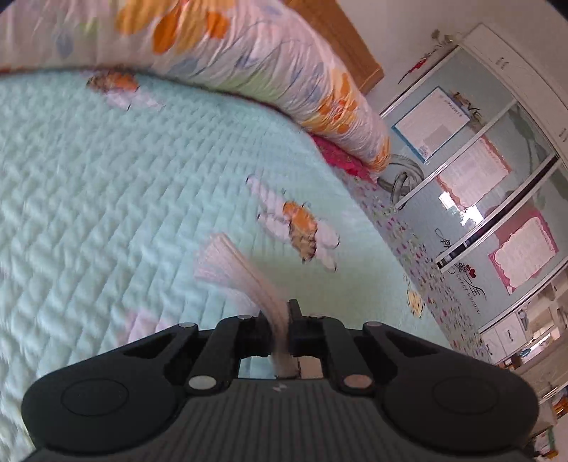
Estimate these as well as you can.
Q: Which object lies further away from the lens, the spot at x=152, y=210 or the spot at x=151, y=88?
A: The spot at x=151, y=88
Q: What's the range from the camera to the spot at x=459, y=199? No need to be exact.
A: 1.8m
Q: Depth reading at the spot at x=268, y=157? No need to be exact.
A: 0.5m
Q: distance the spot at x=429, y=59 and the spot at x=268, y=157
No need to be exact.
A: 2.2m
